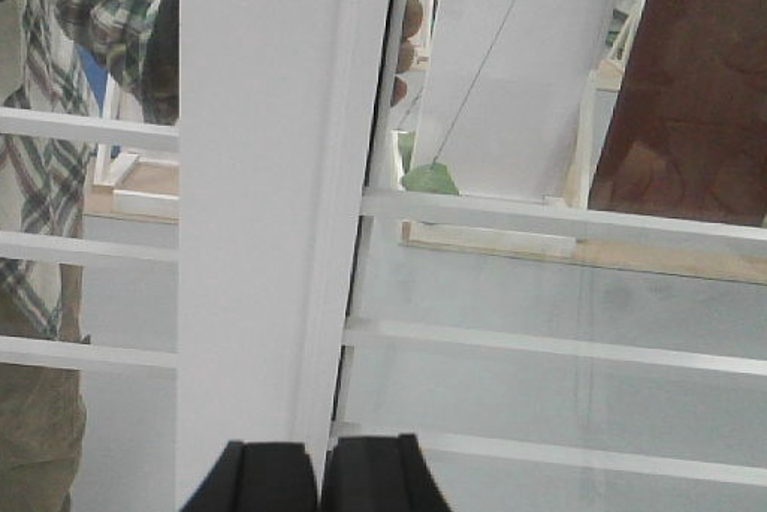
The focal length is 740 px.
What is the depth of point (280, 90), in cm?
29.9
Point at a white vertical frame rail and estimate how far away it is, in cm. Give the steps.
Location: (256, 198)
Opposite edges: (179, 236), (354, 239)
Apparent span = √((354 - 179)² + (239 - 236)²) = 175 px
Actual span ≈ 8.0 cm
Depth = focal length · actual span / apparent span = 740 · 8.0 / 175 = 33.8 cm
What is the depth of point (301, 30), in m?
0.294
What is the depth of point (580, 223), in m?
0.377
